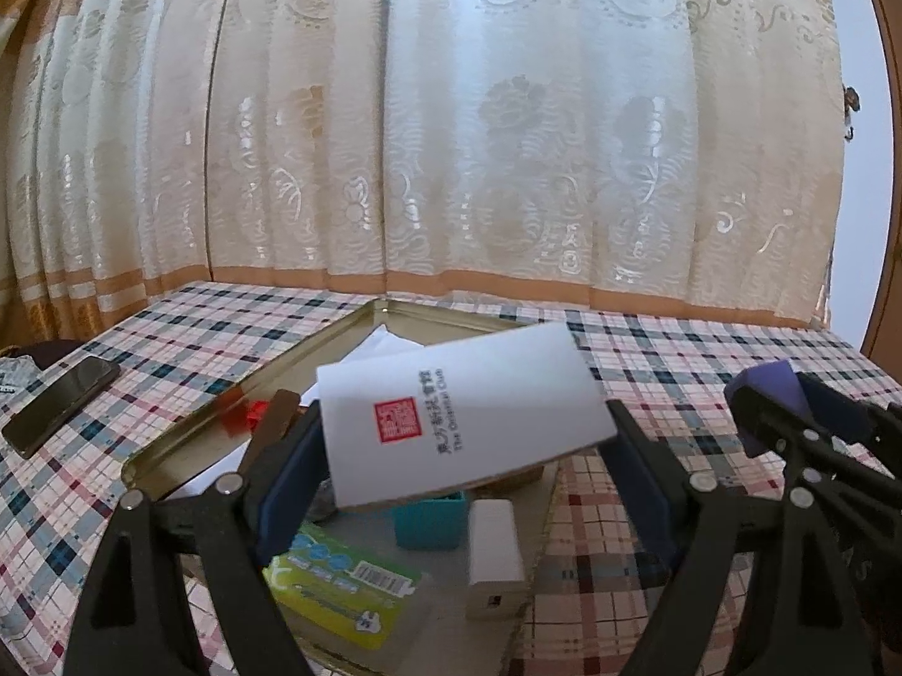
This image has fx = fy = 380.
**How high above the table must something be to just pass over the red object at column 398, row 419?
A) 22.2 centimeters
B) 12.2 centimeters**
B) 12.2 centimeters

